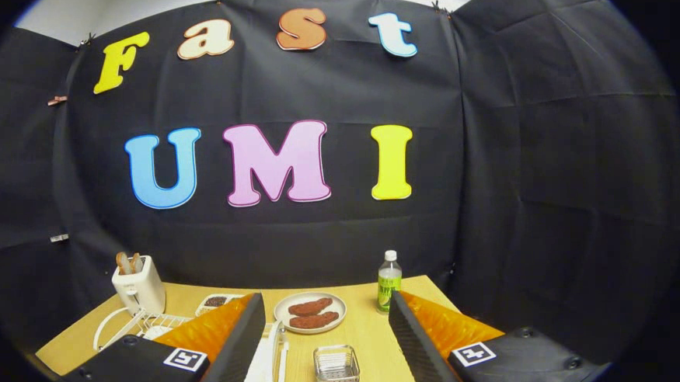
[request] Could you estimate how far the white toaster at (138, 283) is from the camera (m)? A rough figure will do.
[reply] 0.48 m
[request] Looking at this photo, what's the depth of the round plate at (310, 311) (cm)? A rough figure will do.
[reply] 62 cm
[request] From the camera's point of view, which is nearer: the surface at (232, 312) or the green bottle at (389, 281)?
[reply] the surface at (232, 312)
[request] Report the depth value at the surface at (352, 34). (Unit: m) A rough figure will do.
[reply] 0.83 m
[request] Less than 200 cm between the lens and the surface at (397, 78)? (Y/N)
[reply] Y
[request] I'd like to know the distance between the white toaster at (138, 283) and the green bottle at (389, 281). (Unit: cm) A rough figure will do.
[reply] 67 cm
